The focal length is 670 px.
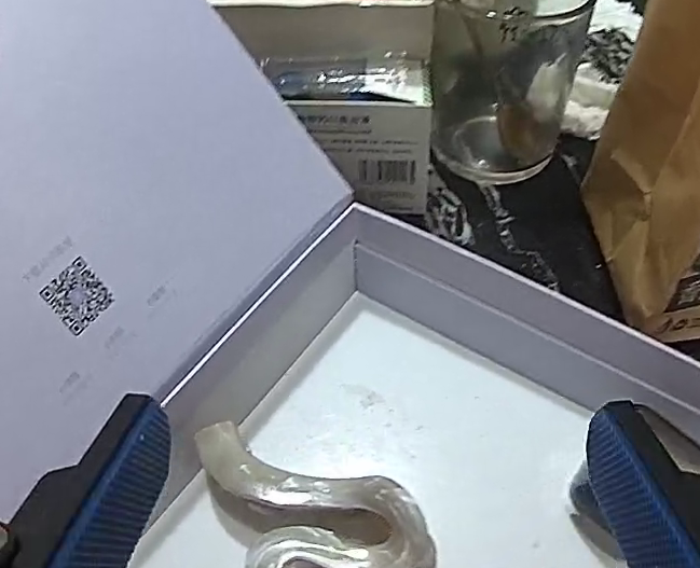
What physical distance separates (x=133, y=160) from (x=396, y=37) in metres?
0.142

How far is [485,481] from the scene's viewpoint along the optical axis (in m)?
0.249

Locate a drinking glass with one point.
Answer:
(506, 69)

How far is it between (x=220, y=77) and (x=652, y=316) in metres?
0.201

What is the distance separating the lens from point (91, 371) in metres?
0.201

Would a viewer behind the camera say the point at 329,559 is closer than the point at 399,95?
Yes

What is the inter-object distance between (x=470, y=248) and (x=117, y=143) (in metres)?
0.184

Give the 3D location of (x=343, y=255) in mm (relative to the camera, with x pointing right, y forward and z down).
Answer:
(-3, 279, -12)

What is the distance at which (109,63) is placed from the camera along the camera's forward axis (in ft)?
0.697

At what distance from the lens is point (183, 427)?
230 mm

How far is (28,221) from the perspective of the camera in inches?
7.61

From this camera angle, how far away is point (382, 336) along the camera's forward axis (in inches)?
11.50

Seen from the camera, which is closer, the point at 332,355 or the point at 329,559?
the point at 329,559

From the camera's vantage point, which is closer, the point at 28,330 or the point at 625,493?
the point at 625,493

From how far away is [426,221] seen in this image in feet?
1.112

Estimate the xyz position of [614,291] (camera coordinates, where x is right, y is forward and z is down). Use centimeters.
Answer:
(12.9, 30.6, 0.5)

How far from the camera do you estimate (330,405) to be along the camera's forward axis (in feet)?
0.894
